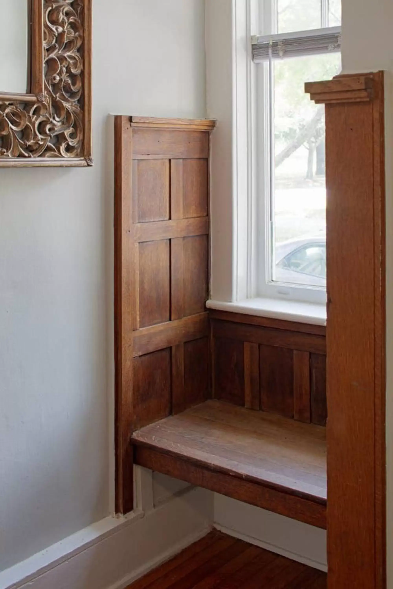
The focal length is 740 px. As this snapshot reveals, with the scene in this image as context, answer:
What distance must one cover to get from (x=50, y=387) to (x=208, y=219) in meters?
0.91

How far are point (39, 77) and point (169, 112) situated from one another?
61cm

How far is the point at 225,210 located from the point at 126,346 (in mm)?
665

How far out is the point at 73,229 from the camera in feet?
7.65

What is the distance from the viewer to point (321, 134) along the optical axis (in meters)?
2.68

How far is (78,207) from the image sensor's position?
92.1 inches

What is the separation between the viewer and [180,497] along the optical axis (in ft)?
9.11

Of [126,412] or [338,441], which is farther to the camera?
[126,412]

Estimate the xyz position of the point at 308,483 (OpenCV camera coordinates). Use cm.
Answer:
(33, 56, 221)

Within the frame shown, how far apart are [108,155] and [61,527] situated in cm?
121

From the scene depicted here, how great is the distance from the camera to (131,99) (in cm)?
247

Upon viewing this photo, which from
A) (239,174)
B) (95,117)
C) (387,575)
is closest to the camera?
(387,575)

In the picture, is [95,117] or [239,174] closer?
[95,117]

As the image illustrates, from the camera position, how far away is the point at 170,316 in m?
2.69

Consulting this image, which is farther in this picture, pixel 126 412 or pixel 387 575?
pixel 126 412

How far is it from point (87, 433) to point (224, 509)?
750 millimetres

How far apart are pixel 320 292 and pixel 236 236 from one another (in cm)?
38

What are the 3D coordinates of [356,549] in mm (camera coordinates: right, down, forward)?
(391, 624, 1822)

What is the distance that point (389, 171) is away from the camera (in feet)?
5.51

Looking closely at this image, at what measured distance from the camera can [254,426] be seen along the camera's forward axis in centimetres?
263

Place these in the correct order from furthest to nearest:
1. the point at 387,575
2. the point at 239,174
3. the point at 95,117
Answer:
the point at 239,174, the point at 95,117, the point at 387,575

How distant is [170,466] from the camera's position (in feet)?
8.13

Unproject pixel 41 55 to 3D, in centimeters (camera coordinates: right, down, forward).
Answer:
(-44, -68, 212)
